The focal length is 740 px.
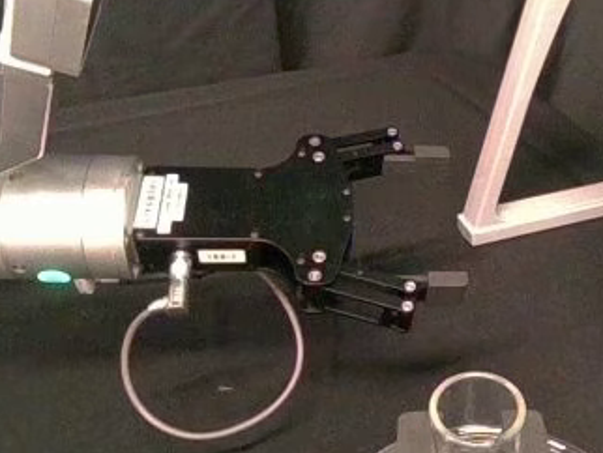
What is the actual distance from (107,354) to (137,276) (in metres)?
0.11

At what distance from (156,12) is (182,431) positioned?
1.459 feet

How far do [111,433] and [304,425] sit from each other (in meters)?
0.10

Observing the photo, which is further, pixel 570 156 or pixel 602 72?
pixel 602 72

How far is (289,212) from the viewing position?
343 mm

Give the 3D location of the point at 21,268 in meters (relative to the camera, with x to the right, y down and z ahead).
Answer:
(-0.119, 0.018, 0.341)

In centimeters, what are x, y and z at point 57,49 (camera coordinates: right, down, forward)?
(-7.7, -5.7, 24.7)

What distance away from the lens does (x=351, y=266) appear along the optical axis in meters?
0.34

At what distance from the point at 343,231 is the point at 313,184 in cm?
3.0

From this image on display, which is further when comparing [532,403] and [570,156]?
[570,156]

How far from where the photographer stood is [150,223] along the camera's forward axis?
1.106 ft

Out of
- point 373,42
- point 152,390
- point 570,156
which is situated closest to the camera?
point 152,390

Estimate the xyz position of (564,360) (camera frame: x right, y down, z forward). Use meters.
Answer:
(0.150, 0.077, 0.407)

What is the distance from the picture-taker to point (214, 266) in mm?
346

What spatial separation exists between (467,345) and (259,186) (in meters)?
0.16

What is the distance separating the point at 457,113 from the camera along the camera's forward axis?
0.67 meters

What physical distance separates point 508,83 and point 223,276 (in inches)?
8.69

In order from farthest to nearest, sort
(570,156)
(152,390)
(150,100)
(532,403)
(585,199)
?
(150,100) > (570,156) > (585,199) > (152,390) > (532,403)

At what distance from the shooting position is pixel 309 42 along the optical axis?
0.77 m

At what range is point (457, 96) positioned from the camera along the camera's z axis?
0.70 m

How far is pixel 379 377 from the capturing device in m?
0.41

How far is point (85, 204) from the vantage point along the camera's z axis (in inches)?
13.05

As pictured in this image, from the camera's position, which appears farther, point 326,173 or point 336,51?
point 336,51
